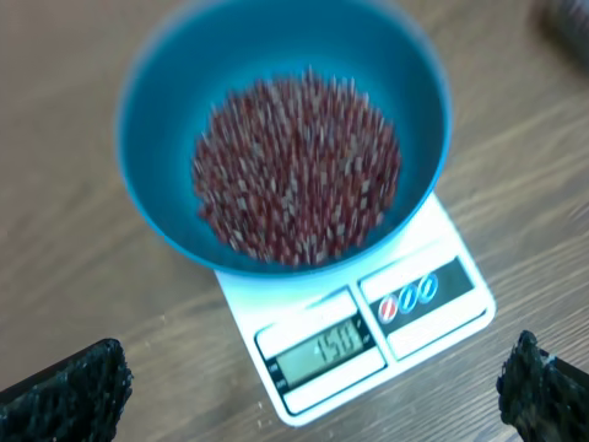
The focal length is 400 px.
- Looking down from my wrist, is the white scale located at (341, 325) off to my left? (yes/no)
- No.
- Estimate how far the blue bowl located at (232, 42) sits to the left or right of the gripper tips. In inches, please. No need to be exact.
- Left: 2 inches.
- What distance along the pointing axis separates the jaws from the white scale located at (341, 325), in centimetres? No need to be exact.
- 13 centimetres.
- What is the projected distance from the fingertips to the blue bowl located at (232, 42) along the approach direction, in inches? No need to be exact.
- 8 inches.
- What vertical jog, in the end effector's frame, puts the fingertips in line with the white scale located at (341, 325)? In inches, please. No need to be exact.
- Down: 4 inches.
